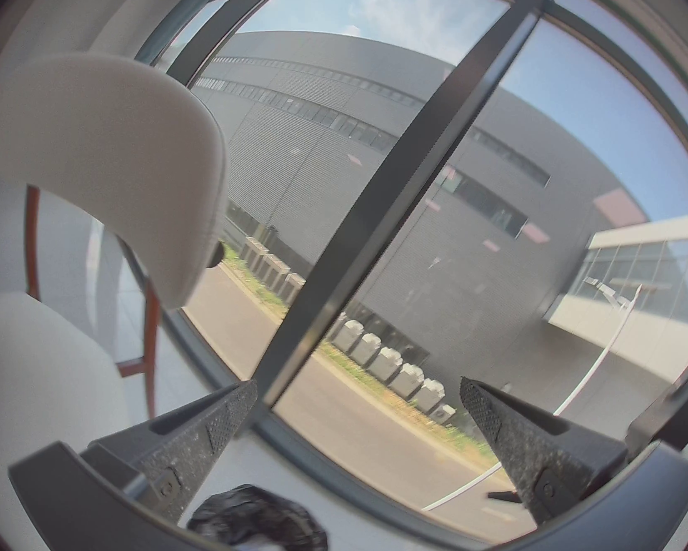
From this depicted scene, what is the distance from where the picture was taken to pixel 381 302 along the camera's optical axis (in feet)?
1.97

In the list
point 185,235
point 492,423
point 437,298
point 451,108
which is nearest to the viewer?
point 492,423

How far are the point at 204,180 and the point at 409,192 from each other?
0.39 meters

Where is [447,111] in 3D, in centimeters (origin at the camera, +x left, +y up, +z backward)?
(-19.9, 31.9, -33.3)

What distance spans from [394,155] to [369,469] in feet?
3.08

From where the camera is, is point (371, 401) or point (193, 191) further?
point (371, 401)

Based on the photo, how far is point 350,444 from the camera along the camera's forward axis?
61.7 centimetres

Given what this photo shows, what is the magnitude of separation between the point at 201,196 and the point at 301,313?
0.34 meters

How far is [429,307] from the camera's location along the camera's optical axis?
56.4 centimetres

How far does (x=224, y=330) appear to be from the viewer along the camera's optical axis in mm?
769

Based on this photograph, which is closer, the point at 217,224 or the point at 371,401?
the point at 217,224

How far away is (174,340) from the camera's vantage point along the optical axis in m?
0.74

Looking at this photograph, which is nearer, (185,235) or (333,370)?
(185,235)

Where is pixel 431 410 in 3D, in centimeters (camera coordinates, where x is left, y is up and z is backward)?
(-26.1, -40.9, -55.9)

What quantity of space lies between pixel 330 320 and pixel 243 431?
0.49m

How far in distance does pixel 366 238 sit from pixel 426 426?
59.8 cm

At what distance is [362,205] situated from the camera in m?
0.40

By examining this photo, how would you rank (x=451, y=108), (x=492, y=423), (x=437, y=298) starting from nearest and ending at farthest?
(x=492, y=423)
(x=451, y=108)
(x=437, y=298)

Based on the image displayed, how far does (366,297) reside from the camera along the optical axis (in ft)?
2.00

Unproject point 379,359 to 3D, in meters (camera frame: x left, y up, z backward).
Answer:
(-0.102, -0.248, -0.608)

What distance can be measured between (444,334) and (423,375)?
5.41 inches

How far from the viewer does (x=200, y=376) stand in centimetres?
69.4

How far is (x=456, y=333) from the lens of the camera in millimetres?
544
